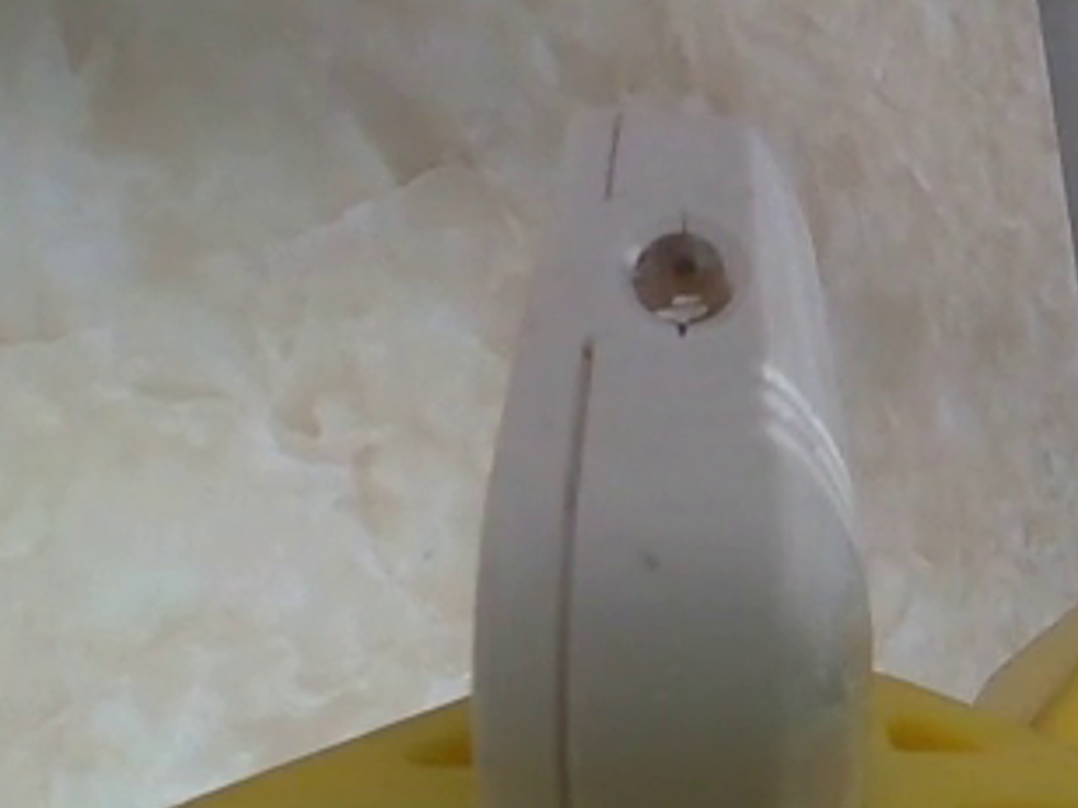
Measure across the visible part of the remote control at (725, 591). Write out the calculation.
Real size: about 1.7 cm
Opposite edges: (477, 591), (866, 591)
Size in the image = 866 - 477 = 389 px
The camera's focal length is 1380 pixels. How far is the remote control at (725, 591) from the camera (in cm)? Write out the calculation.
Depth = focal length * real size / size in the image = 1380 * 1.7 / 389 = 6.0 cm
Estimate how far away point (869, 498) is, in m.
0.54
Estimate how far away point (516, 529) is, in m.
0.06
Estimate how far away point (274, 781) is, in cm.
7.4
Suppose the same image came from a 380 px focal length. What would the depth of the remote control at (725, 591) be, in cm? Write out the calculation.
Depth = focal length * real size / size in the image = 380 * 1.7 / 389 = 1.7 cm
